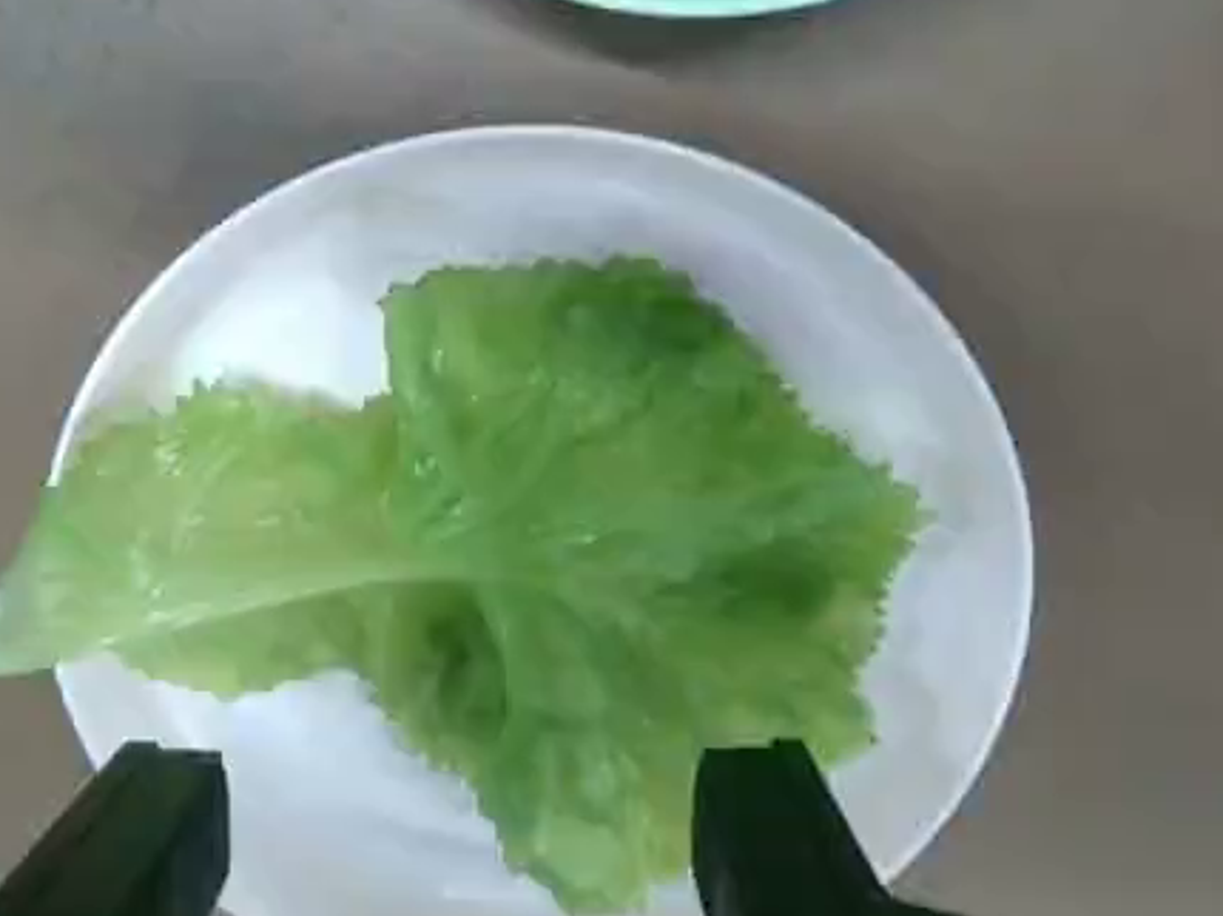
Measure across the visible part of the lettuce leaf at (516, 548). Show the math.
Physical size ≈ 13.9 cm
Opposite edges: (173, 411), (856, 685)
Size in the image = √((856 - 173)² + (685 - 411)²) = 736 px
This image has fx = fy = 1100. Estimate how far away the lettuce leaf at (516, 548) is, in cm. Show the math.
Depth = focal length × physical size / size in the image = 1100 × 13.9 / 736 = 20.8 cm
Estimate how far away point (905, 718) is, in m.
0.22
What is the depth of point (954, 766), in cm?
21.2
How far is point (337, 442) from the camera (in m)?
0.20
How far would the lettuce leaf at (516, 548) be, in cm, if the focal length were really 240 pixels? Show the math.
Depth = focal length × physical size / size in the image = 240 × 13.9 / 736 = 4.5 cm
